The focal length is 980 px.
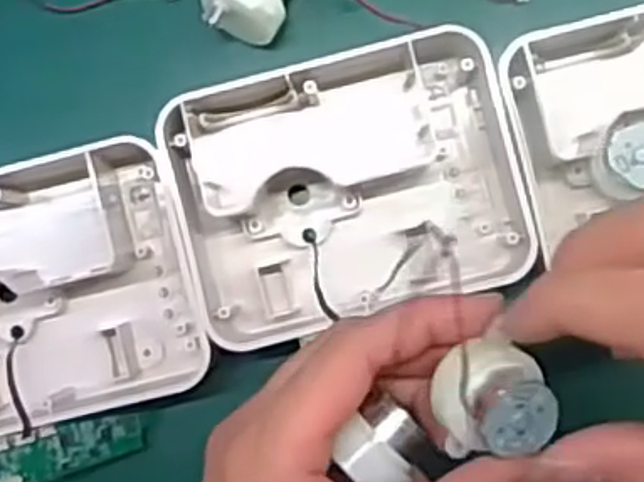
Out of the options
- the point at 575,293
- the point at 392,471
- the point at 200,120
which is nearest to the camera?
the point at 575,293

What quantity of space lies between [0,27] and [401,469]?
255mm

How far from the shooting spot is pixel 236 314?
1.297ft

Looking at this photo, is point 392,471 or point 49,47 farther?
point 49,47

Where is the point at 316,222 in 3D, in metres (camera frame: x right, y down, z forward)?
(-0.002, -0.008, 0.398)

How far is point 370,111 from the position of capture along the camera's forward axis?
41.1 cm

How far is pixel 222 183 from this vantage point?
0.402 meters

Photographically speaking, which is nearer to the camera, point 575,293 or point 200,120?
point 575,293

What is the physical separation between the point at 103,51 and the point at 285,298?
131mm

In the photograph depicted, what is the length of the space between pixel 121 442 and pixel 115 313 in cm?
5.2

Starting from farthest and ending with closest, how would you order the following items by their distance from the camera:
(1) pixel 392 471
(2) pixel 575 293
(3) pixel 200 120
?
(3) pixel 200 120 → (1) pixel 392 471 → (2) pixel 575 293

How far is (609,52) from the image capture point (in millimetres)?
377

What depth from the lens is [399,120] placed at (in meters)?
0.410

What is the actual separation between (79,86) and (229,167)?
75 millimetres

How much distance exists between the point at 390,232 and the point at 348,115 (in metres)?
0.055

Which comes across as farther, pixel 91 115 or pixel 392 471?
pixel 91 115

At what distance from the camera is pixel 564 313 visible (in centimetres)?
23.9

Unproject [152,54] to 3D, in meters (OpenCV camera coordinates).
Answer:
(-0.072, -0.079, 0.412)

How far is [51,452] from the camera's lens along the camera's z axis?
0.379 metres

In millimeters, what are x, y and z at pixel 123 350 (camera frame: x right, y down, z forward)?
(-80, 44, 393)

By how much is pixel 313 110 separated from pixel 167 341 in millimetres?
114

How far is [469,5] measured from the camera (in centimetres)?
39.8

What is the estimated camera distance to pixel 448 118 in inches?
15.59
